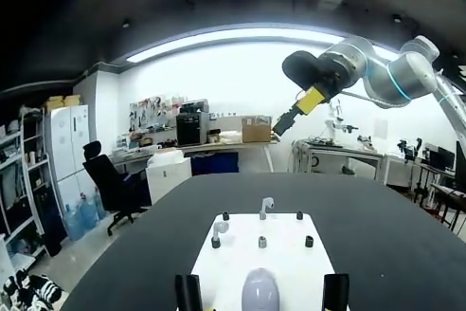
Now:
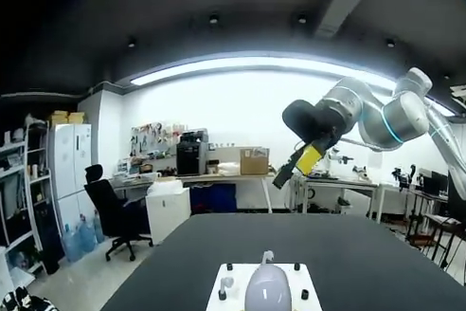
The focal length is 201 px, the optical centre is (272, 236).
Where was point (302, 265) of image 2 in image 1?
[305, 215]
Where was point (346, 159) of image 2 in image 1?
[350, 128]
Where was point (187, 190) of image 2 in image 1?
[188, 159]
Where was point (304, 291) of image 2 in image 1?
[308, 238]
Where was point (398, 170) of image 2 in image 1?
[404, 142]
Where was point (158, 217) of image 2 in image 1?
[159, 188]
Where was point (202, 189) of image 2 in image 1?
[203, 158]
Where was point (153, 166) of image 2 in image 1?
[153, 139]
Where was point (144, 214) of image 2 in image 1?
[145, 186]
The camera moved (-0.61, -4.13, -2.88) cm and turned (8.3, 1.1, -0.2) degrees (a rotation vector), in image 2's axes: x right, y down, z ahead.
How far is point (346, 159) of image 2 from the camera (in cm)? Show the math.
Same point in image 1: (350, 128)
Lens distortion: too large to triangulate
Depth ≈ 245.5 cm
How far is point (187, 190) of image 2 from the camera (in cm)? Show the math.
Same point in image 1: (188, 159)
Lens distortion: too large to triangulate
Depth ≈ 215.5 cm
